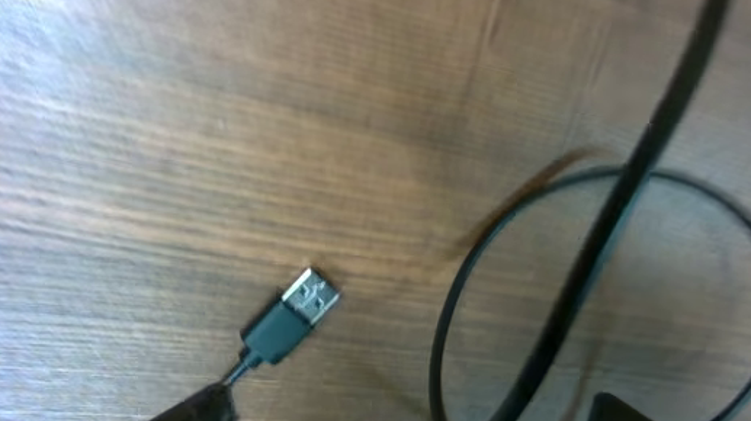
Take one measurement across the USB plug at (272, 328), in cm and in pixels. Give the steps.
Real size ~ 1.5 cm
Edge pixels: (258, 315), (292, 348)
Apparent size = sqrt((292 - 258)**2 + (348 - 315)**2) = 47 px
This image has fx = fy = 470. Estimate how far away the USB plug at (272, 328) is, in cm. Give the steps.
Depth = focal length * real size / apparent size = 470 * 1.5 / 47 = 15.0 cm
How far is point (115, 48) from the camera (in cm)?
11.7
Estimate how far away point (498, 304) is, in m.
0.16
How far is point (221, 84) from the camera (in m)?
0.12
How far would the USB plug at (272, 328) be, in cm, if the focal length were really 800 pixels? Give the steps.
Depth = focal length * real size / apparent size = 800 * 1.5 / 47 = 25.5 cm
